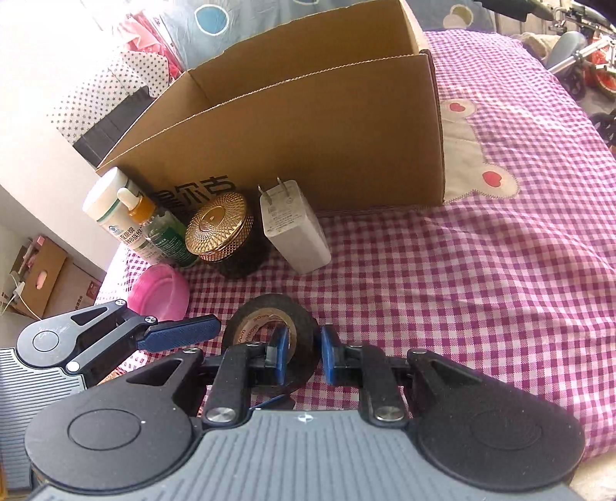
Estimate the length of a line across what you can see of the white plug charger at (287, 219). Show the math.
Real size ≈ 5.9 cm
Edges: (272, 188), (312, 270)
Size in pixels = √((312 − 272)² + (270 − 188)²) = 91 px
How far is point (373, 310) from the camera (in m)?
0.159
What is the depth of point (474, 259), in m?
0.146
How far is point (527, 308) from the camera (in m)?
0.118
